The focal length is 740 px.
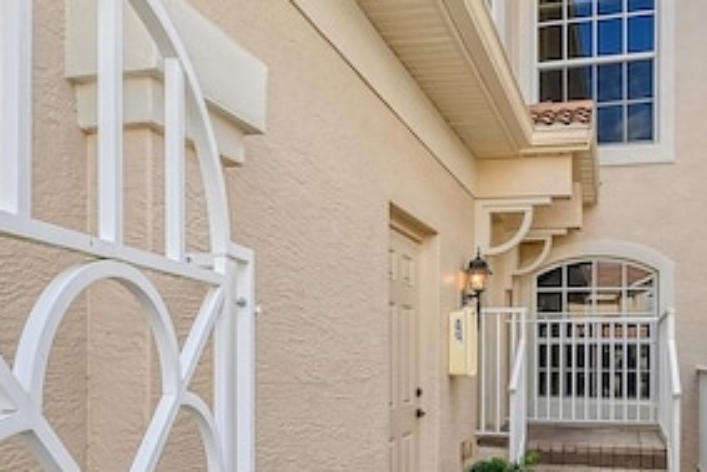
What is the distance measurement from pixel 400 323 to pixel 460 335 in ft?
3.37

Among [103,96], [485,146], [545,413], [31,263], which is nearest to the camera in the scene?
[103,96]

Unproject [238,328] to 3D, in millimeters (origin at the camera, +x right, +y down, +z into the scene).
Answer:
(-334, 283, 2219)

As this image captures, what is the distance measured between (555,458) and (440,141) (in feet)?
10.4

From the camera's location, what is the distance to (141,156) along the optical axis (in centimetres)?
226

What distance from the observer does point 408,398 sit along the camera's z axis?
17.6ft

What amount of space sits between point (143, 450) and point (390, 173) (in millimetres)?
3431

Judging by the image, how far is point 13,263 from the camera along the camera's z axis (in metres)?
1.95

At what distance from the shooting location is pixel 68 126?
2233 millimetres

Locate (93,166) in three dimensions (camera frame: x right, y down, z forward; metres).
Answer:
(-0.75, -0.19, 2.30)

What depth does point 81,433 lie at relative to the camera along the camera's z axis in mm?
2132

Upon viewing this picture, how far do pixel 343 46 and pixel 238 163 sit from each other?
1695mm

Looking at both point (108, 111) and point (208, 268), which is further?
point (208, 268)

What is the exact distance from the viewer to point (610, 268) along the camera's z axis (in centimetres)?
911

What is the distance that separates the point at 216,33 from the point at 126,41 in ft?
1.15

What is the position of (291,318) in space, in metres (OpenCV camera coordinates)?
(-0.27, 0.38, 3.34)

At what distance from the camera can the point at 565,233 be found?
9208mm

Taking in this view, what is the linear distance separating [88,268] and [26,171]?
0.21 m

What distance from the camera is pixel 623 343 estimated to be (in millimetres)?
8093

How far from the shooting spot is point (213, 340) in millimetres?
2231

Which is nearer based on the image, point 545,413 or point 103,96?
point 103,96

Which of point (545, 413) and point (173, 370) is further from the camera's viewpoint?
point (545, 413)

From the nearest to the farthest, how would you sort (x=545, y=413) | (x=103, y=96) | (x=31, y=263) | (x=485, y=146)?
(x=103, y=96) → (x=31, y=263) → (x=485, y=146) → (x=545, y=413)
